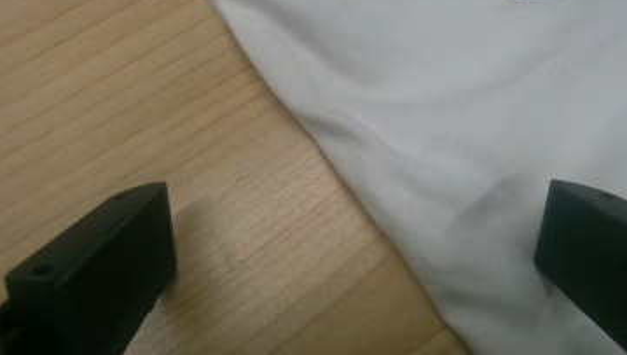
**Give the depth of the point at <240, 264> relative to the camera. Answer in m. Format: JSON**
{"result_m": 0.099}

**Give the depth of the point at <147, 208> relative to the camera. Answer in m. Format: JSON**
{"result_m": 0.075}

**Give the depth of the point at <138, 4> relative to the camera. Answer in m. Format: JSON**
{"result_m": 0.125}

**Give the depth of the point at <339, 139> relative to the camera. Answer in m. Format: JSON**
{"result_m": 0.109}

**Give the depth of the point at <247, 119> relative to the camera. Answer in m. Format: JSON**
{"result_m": 0.112}

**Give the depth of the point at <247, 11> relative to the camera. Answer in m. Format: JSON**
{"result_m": 0.123}

